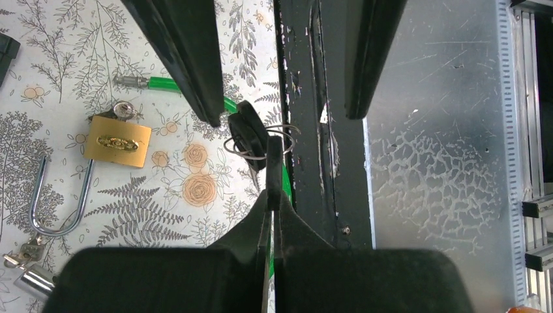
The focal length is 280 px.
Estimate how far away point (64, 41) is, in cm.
28.7
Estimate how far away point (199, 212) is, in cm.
33.5
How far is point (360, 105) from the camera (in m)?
0.079
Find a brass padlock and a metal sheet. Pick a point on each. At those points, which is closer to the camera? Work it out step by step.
Brass padlock: pixel (118, 140), depth ~ 29.0 cm
Metal sheet: pixel (440, 208), depth ~ 48.0 cm
Comparison: 29.0 < 48.0
Answer: brass padlock
